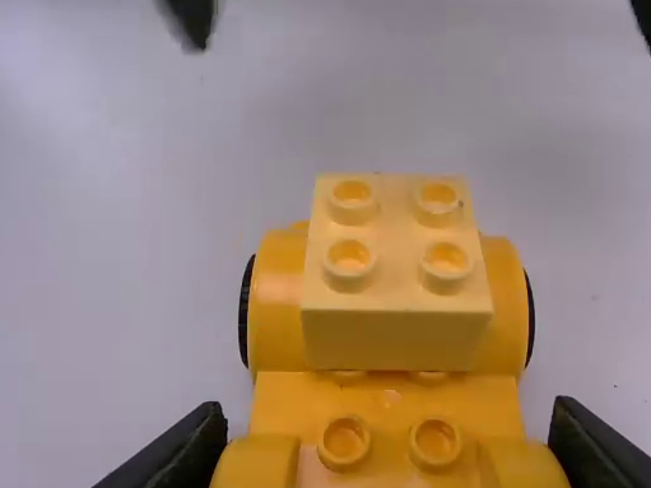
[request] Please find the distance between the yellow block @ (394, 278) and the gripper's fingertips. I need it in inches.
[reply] 1.2 in.
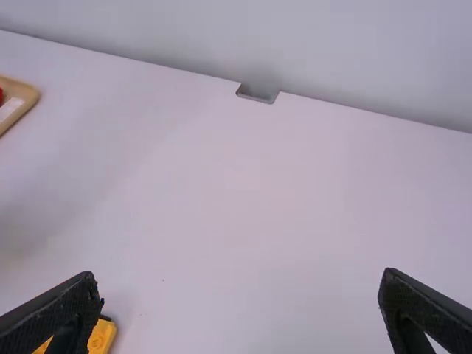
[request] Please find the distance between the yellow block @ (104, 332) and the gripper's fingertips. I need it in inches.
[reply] 9.8 in.
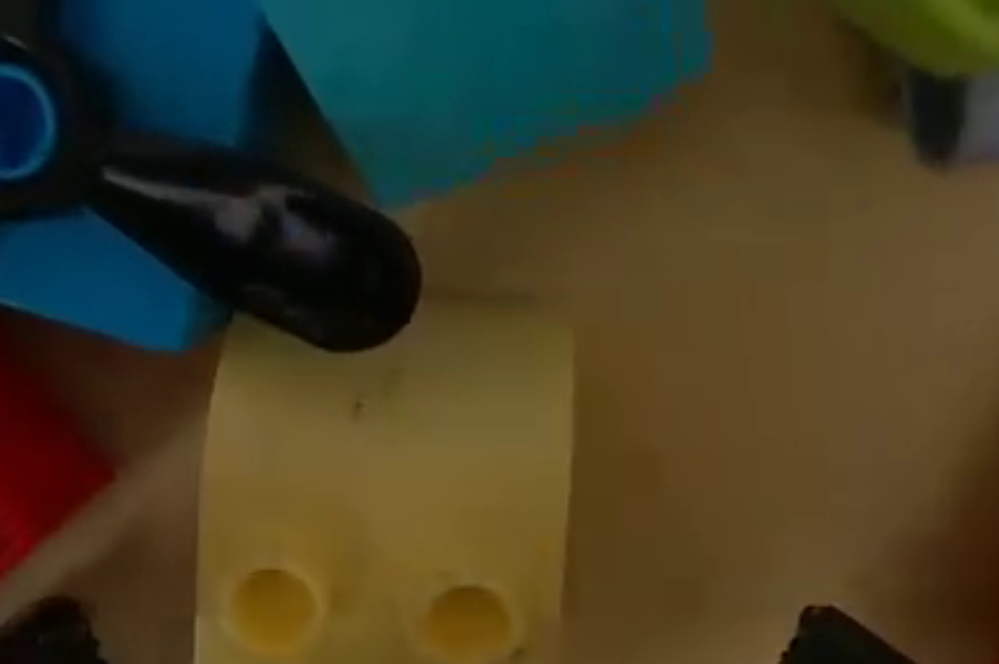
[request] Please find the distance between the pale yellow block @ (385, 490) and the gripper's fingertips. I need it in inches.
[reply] 0.8 in.
